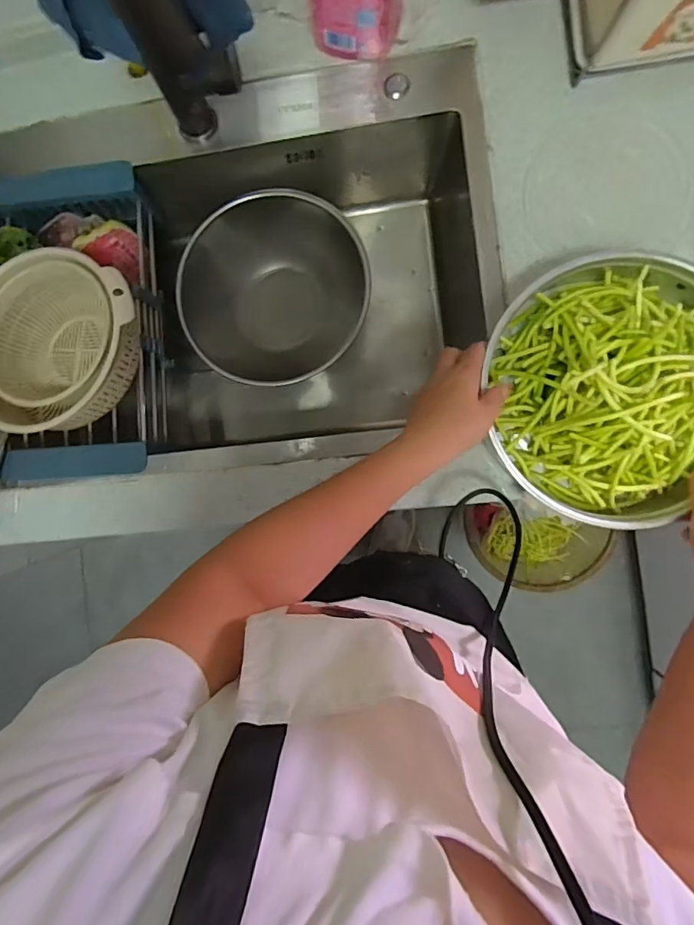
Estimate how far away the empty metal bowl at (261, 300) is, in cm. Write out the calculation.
Edges: (273, 188), (273, 387)
Real size ~ 28.6 cm
Size in pixels = 387 - 188 = 199 px
Focal length ~ 480 px
Distance from the camera = focal length * real size / size in pixels = 480 * 28.6 / 199 = 69.0 cm
